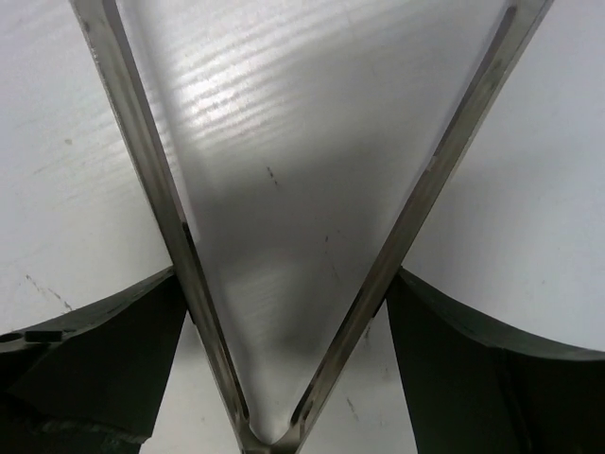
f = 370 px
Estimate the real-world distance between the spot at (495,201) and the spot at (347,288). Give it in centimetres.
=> roughly 6.6 centimetres
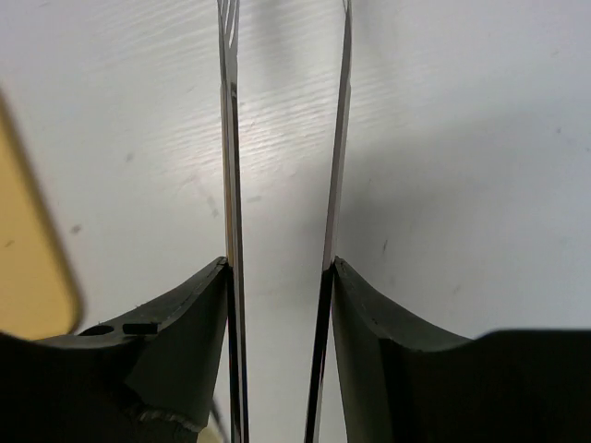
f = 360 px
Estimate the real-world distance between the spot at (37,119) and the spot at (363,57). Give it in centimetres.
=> roughly 24.2 centimetres
